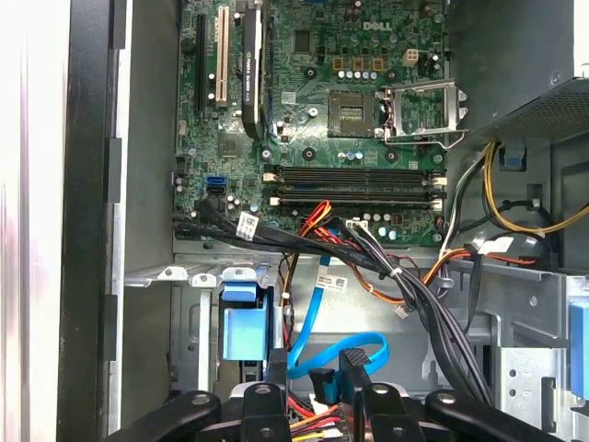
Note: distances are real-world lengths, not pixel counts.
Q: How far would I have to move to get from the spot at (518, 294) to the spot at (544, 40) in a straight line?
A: 155 millimetres
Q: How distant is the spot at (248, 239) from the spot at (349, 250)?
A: 75 millimetres
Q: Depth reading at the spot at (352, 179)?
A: 323 millimetres
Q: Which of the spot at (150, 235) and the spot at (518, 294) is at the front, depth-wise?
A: the spot at (518, 294)
